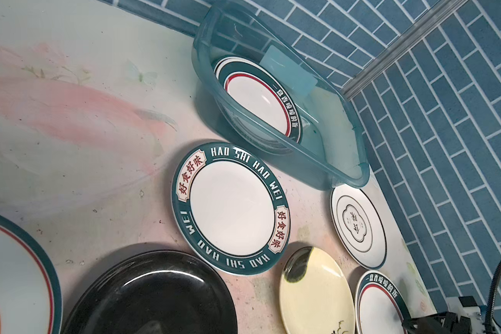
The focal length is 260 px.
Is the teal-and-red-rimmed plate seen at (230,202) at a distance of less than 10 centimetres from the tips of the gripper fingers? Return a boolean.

False

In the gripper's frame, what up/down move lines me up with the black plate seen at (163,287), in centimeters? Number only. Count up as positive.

-11.4

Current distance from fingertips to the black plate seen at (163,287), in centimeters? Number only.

20.8

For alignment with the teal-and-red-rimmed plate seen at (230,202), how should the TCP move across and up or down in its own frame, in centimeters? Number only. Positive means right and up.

[-7.8, -10.1]

